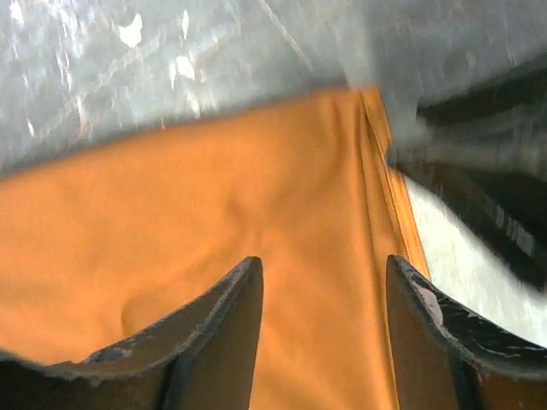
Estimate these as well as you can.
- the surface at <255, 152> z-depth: 20.1 cm
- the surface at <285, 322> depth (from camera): 23.2 cm
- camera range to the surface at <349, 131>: 19.5 cm
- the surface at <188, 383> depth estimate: 7.1 cm
